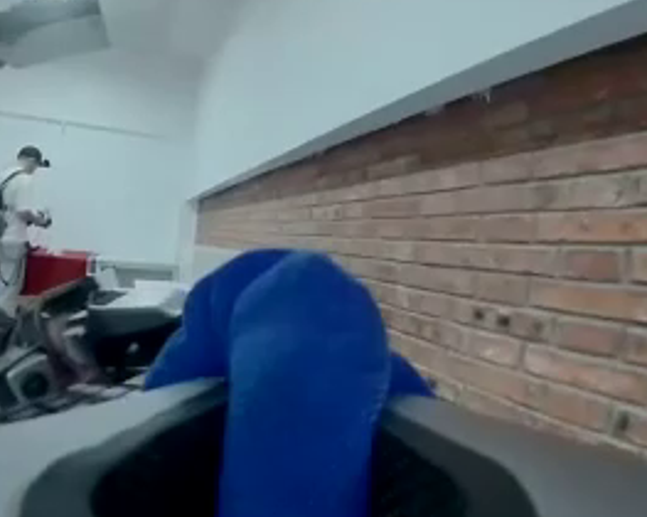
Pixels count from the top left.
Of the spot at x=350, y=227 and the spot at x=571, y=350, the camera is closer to the spot at x=571, y=350.
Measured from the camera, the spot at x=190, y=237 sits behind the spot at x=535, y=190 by 314 cm.
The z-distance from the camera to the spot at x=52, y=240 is 330 cm.
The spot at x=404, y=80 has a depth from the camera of 78 cm.
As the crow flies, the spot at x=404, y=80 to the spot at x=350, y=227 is 54 cm.
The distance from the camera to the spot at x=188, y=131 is 380 cm.
